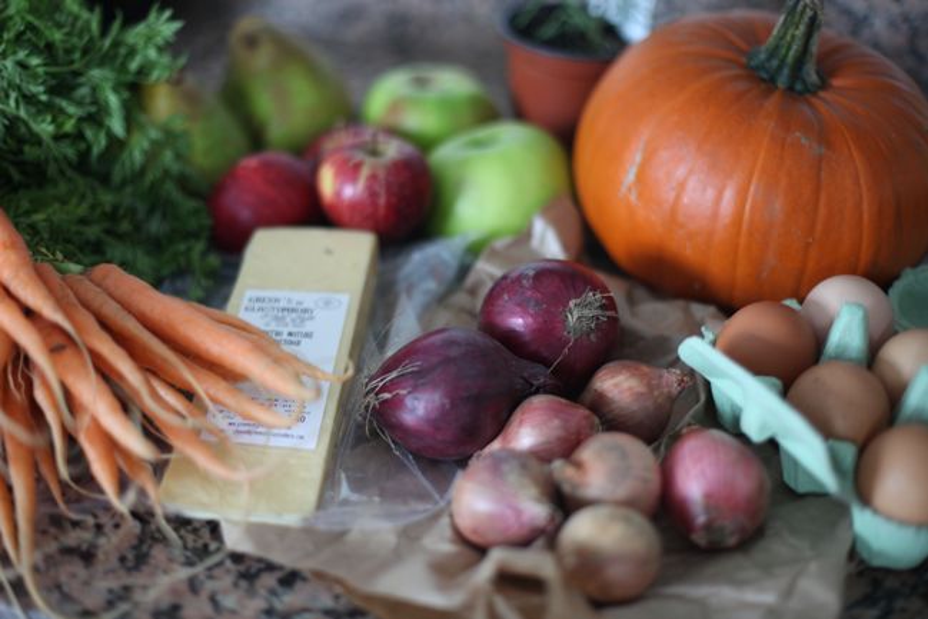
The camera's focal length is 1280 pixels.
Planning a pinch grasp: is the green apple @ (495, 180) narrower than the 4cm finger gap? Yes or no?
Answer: No.
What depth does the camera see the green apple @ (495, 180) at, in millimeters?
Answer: 736mm.
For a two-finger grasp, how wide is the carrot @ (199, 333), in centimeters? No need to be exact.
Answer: 2cm.
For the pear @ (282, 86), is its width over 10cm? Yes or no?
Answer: No.
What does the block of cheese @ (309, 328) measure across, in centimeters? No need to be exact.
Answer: 7cm.
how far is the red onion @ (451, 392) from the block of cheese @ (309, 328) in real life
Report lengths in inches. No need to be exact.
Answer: 4in.
